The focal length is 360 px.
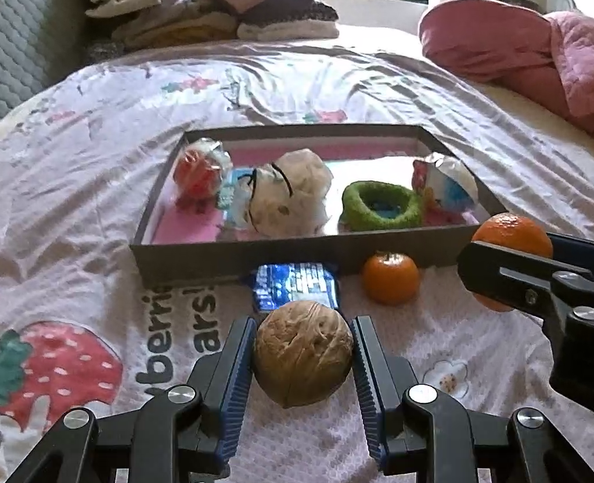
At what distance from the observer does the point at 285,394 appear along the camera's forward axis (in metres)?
0.10

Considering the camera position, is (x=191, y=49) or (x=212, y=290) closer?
(x=212, y=290)

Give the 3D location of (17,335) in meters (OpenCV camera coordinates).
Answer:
(-0.201, 0.068, 0.194)

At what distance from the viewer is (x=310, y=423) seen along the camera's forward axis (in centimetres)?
17.3

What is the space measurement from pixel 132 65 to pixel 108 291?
799 millimetres

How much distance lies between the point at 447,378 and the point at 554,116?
0.79 metres

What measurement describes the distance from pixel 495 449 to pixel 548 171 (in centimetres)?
46.3

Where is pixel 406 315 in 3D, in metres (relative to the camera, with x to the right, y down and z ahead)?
(0.073, 0.049, 0.228)

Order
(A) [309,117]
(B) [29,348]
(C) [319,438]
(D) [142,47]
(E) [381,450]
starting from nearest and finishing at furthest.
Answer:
(E) [381,450]
(C) [319,438]
(B) [29,348]
(A) [309,117]
(D) [142,47]

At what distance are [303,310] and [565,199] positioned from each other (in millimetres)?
413

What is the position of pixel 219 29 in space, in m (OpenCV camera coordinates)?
(-0.293, -0.782, 1.141)

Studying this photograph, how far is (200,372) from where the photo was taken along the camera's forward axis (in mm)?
92

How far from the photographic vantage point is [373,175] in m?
0.38

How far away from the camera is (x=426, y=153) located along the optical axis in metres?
0.41

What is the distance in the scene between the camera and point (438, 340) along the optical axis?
210 mm

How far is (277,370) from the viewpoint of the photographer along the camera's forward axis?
10.1cm

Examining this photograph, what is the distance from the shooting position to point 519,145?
0.47m

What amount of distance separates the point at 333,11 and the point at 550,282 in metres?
1.45

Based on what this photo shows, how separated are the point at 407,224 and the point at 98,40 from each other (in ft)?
4.61

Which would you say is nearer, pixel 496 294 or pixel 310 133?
pixel 496 294

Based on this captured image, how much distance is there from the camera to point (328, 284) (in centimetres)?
22.3

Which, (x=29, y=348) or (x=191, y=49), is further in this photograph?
(x=191, y=49)

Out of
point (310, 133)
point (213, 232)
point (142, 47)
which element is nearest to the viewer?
point (213, 232)
